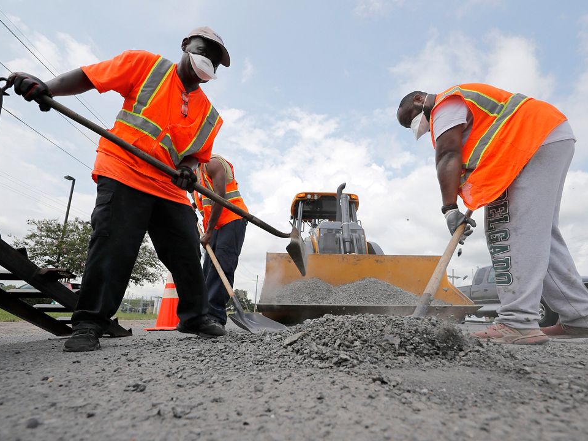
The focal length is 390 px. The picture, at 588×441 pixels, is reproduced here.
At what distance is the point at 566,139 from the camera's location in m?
2.40

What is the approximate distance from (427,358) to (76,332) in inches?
75.8

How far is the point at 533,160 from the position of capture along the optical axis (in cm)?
239

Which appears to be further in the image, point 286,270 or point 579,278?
point 286,270

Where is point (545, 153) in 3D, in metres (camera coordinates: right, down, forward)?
(1.60, -0.43, 2.38)

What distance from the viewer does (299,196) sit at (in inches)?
292

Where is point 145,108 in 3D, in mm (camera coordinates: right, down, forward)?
(-932, -705, 2501)

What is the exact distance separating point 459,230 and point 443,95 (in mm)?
943

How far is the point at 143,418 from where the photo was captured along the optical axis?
103 cm

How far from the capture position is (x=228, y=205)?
2.91 meters

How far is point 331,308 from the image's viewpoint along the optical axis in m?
4.02

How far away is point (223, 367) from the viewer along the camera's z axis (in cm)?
164

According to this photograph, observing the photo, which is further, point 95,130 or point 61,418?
point 95,130

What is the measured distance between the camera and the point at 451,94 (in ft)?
8.43

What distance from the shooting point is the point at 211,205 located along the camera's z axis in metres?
3.97

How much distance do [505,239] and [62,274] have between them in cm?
288

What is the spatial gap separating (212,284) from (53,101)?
6.88ft

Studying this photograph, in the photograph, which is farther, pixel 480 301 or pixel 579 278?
pixel 480 301

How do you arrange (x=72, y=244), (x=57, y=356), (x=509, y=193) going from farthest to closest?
(x=72, y=244)
(x=509, y=193)
(x=57, y=356)

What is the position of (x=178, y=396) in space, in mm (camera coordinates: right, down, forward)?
(-358, 550, 1230)

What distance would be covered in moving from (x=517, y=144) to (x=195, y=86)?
2.21 m

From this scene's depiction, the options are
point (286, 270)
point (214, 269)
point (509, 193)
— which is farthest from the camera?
point (286, 270)

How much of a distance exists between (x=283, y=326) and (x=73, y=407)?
261cm
